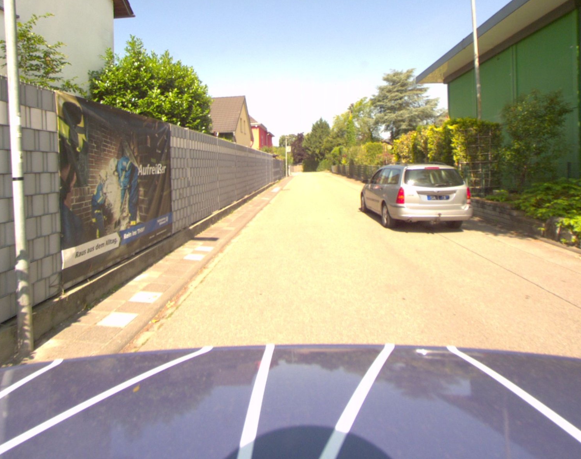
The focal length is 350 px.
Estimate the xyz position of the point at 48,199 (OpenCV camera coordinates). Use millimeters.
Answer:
(-2363, -288, 3304)

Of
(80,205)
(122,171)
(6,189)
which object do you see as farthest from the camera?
(122,171)

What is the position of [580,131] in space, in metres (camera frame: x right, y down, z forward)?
(7.95, -2.75, 9.89)

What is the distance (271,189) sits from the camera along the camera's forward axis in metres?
22.6

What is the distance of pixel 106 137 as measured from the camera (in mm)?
4225

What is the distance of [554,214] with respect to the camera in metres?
7.88

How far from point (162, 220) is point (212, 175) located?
342cm

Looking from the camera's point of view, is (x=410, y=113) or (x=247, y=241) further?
(x=410, y=113)

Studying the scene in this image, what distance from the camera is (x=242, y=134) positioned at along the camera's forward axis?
29069 mm

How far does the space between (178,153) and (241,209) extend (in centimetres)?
637

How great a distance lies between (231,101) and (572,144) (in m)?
24.4

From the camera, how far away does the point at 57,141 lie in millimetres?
3341

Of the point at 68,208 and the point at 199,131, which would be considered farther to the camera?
the point at 199,131

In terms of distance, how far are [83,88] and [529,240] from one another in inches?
470

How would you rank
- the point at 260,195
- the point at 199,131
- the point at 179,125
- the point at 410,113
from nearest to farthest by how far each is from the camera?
the point at 179,125
the point at 199,131
the point at 260,195
the point at 410,113

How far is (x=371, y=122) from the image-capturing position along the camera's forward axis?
196ft

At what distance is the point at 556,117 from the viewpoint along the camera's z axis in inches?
362

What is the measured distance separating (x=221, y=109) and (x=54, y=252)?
26.9m

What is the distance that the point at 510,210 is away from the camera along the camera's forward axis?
891 centimetres

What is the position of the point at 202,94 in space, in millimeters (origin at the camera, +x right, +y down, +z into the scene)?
(-3474, -5192, 12826)

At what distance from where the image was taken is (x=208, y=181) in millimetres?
8780

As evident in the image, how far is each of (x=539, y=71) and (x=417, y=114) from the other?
47.6m
